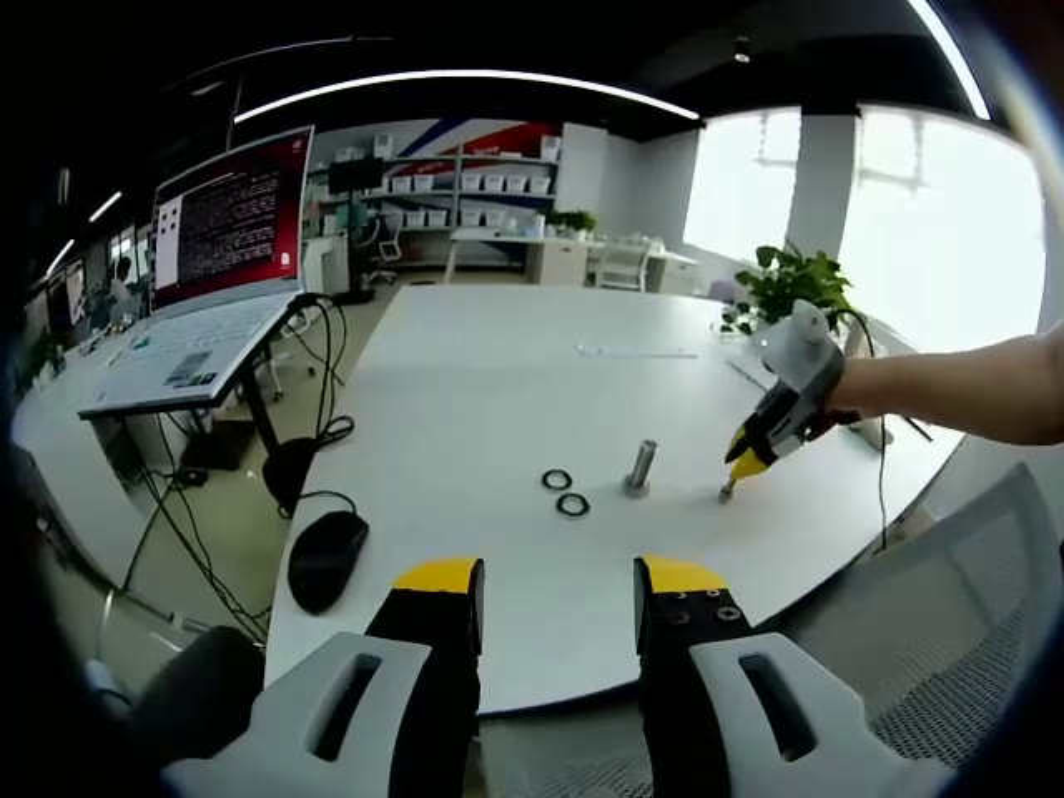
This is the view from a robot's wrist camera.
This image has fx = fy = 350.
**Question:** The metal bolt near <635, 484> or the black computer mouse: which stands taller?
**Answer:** metal bolt

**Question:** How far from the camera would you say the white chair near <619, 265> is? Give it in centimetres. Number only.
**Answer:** 323

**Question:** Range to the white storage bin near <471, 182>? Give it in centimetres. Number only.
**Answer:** 436

